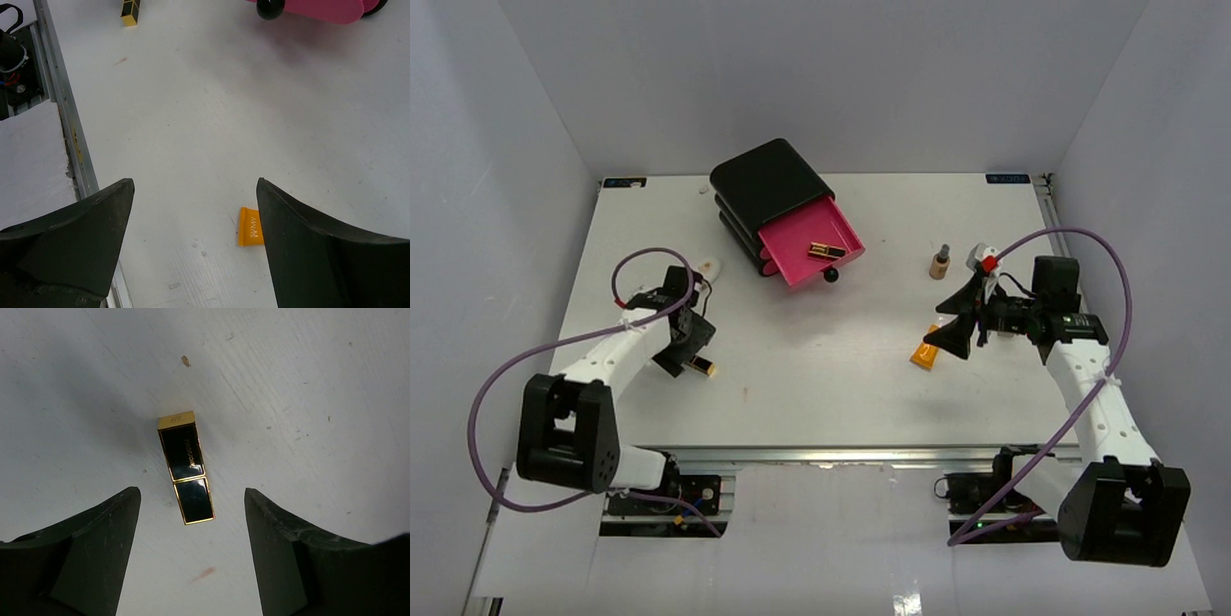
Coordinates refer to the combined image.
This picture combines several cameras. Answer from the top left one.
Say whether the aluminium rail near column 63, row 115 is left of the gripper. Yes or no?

Yes

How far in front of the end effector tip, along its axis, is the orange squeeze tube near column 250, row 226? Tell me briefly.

About 4.2cm, forward only.

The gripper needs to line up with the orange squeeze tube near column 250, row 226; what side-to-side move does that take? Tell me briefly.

5.9cm right, approximately.

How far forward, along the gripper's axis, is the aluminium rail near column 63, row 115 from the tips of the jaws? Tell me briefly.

About 25.5cm.

